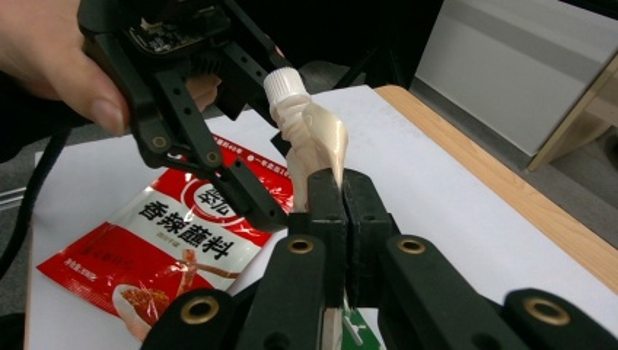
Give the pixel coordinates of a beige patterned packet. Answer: I'd need a view that shows the beige patterned packet, and this one doesn't.
I'd like the distance from the camera to the red packet near <166, 248>. Answer: roughly 29.7 cm
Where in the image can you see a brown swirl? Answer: There isn't a brown swirl in this view.
How far from the camera would you say the spot at <500, 258> is? Answer: roughly 33.6 cm
Compare the depth of the pouch near <314, 139> and the spot at <194, 210>. Which is farther? Answer: the spot at <194, 210>
